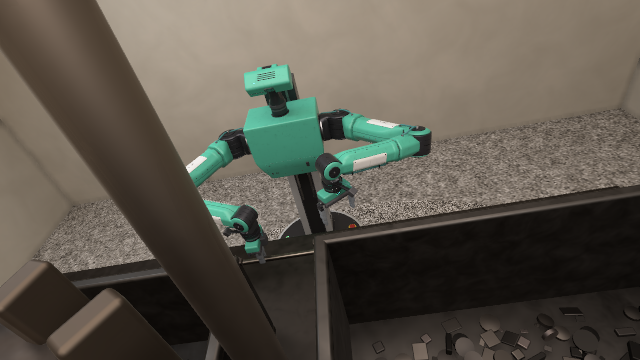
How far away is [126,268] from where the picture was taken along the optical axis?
1555mm

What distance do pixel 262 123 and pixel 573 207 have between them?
1116 millimetres

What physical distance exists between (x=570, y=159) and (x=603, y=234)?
7.124ft

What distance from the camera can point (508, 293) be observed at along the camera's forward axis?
1023mm

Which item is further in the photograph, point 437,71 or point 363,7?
point 437,71

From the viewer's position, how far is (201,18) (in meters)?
2.496

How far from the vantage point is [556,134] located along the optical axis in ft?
9.606

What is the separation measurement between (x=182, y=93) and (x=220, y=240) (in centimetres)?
270.8

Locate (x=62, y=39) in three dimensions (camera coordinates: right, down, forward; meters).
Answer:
(-0.189, -0.103, 0.257)

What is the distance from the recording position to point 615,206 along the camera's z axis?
32.23 inches

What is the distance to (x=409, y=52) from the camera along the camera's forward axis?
8.819ft

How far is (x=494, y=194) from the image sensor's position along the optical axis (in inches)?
99.83

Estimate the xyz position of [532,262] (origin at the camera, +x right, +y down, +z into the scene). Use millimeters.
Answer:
(570, 221, 938)

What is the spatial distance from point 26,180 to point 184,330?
2.938 m

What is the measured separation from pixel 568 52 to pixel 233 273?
3.251 m

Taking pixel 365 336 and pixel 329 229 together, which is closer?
pixel 365 336

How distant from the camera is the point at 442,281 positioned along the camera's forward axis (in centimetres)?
97.8

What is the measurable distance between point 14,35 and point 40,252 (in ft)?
11.928

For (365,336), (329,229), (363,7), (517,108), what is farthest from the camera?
(517,108)

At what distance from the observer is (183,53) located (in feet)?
8.669

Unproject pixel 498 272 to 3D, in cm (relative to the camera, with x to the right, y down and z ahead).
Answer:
(49.0, 25.4, 96.0)

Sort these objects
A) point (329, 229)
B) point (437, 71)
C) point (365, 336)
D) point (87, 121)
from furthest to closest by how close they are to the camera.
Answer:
point (437, 71), point (329, 229), point (365, 336), point (87, 121)

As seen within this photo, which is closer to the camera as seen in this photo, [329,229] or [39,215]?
[329,229]
